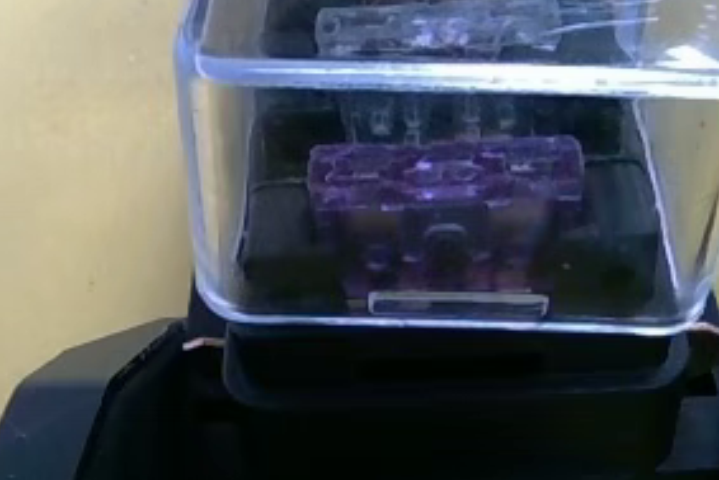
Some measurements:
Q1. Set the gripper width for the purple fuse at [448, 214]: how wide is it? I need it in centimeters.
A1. 1.1

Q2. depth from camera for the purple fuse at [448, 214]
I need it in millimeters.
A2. 74

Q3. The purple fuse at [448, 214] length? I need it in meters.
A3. 0.019

